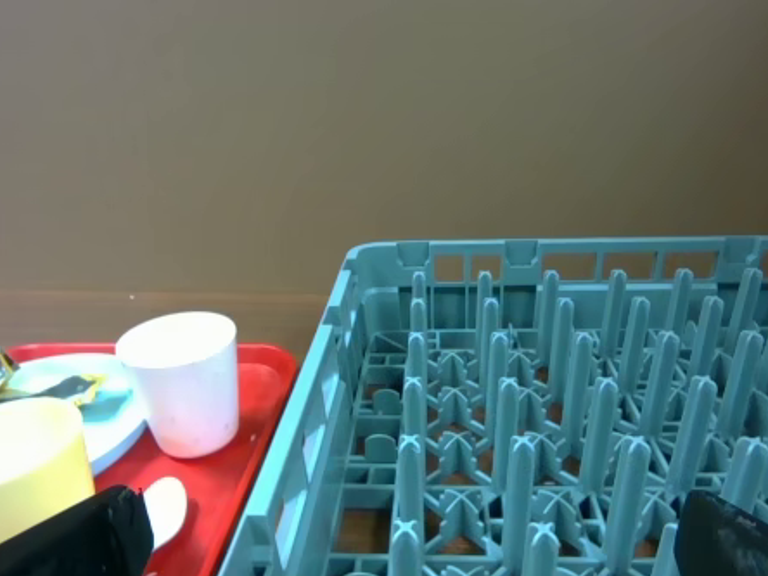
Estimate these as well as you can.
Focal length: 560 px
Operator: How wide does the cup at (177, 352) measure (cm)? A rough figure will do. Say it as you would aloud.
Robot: six centimetres
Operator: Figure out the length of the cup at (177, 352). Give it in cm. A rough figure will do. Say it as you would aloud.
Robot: ten centimetres
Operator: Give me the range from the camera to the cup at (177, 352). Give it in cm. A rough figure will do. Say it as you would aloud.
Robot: thirty-seven centimetres
